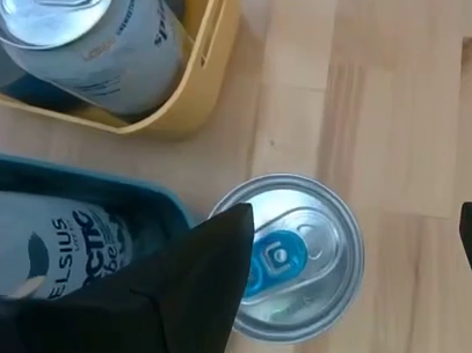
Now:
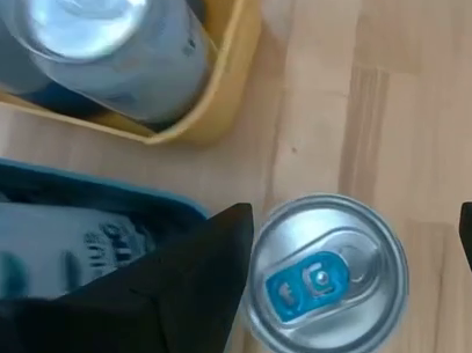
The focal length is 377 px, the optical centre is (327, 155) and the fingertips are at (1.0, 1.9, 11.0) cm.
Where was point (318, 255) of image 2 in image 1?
[277, 234]
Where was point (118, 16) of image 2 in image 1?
[84, 4]
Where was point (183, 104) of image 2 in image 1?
[157, 96]
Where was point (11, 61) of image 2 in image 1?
out of view
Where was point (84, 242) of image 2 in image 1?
[53, 228]
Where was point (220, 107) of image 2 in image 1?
[196, 99]
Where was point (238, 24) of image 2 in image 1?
[212, 17]
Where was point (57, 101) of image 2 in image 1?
[34, 94]
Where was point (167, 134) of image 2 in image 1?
[139, 125]
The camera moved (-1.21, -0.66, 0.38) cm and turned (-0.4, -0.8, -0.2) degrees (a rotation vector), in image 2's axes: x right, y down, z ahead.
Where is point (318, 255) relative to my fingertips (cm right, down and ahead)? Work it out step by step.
Same point in image 1: (277, 234)
Lens distortion: small
With the camera's turn undone = (277, 234) rotated by (0.4, 0.8, 0.2) degrees = (282, 231)
Parallax in x = 282 - 318 = -36 px
Pixels from centre = 282 - 327 = -45 px
Depth = (focal length * move right - pixels from centre * move ahead) / parallax = (377 * (-1.21) - (-45) * 0.38) / (-36) = (-456.17 - (-17.1)) / (-36) = -439.07 / (-36) = 12.2 cm
Right of the camera = (x - centre x) * depth / focal length = (318 - 327) * 12.2 / 377 = -0.3 cm
Down from the camera = (y - centre y) * depth / focal length = (255 - 155) * 12.2 / 377 = 3.2 cm
From the fingertips = (right, down, depth) - fingertips = (-0.3, 3.2, 12.2) - (1.0, 1.9, 11.0) = (-1.3, 1.3, 1.2) cm
Between the fingers? maybe
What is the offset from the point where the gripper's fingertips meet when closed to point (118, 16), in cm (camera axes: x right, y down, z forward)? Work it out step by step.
Same point in image 1: (84, 4)
Lens distortion: small
With the camera's turn undone = (84, 4) rotated by (0.4, 0.8, 0.2) degrees = (91, 1)
Parallax in x = 91 - 118 = -27 px
Pixels from centre = 91 - 327 = -236 px
Depth = (focal length * move right - pixels from centre * move ahead) / parallax = (377 * (-1.21) - (-236) * 0.38) / (-27) = (-456.17 - (-89.68)) / (-27) = -366.49 / (-27) = 13.6 cm
Right of the camera = (x - centre x) * depth / focal length = (118 - 327) * 13.6 / 377 = -7.5 cm
Down from the camera = (y - centre y) * depth / focal length = (16 - 155) * 13.6 / 377 = -5.0 cm
From the fingertips = (right, down, depth) - fingertips = (-7.5, -5.0, 13.6) - (1.0, 1.9, 11.0) = (-8.5, -6.9, 2.6) cm
Between the fingers? no
